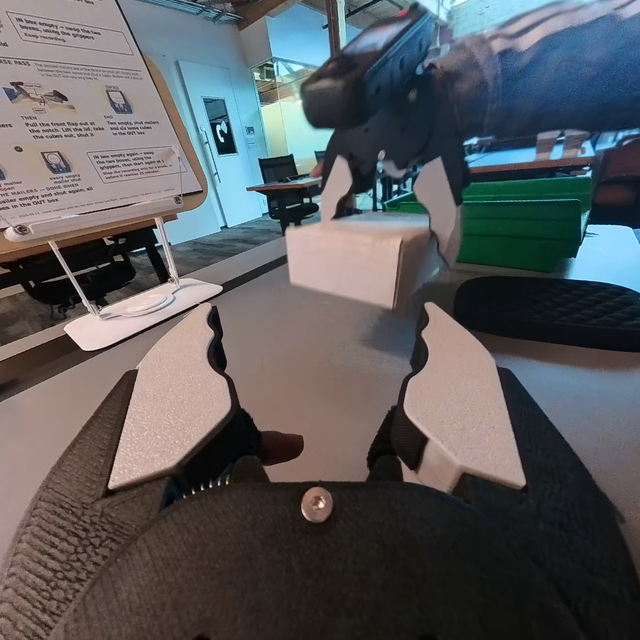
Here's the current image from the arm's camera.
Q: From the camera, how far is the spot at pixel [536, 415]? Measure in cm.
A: Maybe 7.0 cm.
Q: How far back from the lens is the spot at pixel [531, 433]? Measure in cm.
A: About 6.5 cm.
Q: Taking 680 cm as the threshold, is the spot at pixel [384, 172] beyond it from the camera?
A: No.
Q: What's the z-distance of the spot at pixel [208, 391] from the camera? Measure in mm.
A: 77 mm or so.
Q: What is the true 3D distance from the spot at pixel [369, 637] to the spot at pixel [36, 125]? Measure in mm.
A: The distance is about 542 mm.
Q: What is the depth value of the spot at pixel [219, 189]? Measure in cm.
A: The depth is 481.3 cm.
